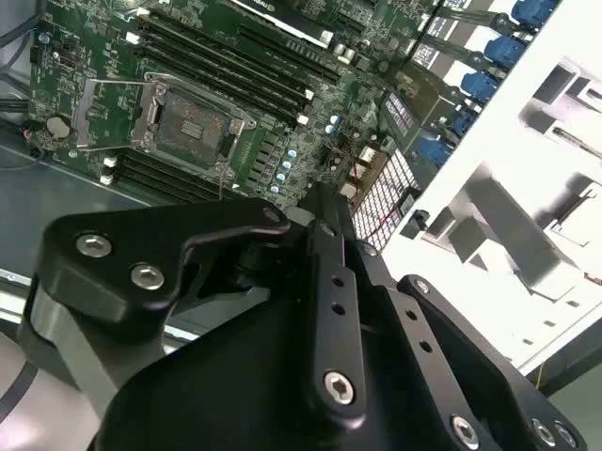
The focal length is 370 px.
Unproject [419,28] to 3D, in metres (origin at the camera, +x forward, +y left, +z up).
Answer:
(0.292, -0.095, 0.154)

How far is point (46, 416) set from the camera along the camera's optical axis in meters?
0.384

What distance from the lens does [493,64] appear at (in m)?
0.194

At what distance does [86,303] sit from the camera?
67mm

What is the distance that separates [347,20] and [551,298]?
26.1 centimetres

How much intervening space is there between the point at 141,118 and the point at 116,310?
307 millimetres

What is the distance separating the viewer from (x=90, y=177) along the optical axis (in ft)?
1.220

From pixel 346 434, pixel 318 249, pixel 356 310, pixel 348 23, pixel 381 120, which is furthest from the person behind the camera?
pixel 381 120

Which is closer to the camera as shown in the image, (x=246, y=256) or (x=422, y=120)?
(x=246, y=256)

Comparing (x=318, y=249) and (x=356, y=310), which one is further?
(x=318, y=249)

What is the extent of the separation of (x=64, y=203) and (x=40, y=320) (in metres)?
0.302

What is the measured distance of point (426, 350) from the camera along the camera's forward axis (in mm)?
83

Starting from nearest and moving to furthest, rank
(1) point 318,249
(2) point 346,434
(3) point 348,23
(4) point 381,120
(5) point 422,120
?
(2) point 346,434 → (1) point 318,249 → (5) point 422,120 → (3) point 348,23 → (4) point 381,120

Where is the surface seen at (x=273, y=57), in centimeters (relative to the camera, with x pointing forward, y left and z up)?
(30.7, 2.2, 13.8)

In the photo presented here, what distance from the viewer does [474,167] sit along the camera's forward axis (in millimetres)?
193

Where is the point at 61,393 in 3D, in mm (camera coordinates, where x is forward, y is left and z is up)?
(398, 258, -184)

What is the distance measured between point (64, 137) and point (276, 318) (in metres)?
0.359

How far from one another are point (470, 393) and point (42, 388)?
0.457 m

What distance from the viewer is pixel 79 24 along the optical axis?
300mm

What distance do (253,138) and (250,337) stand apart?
0.956ft

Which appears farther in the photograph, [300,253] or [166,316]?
[300,253]

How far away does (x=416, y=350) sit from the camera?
79 mm

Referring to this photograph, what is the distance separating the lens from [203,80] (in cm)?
31.8
